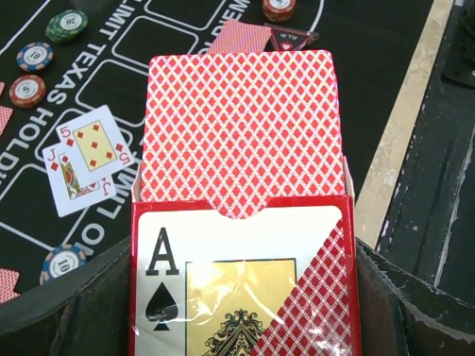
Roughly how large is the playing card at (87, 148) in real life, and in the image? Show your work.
Actual size ≈ 6.2 cm
Opposite edges: (69, 158), (120, 132)
Size in pixels = sqrt((120 - 69)^2 + (158 - 132)^2) = 57 px
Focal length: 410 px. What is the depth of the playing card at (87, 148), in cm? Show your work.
Depth = focal length * actual size / size in pixels = 410 * 6.2 / 57 = 44.6 cm
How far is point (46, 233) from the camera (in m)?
0.41
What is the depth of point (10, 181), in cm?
43.5
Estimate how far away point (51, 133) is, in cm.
45.9
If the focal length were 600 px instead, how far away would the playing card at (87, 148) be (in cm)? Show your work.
Depth = focal length * actual size / size in pixels = 600 * 6.2 / 57 = 65.3 cm
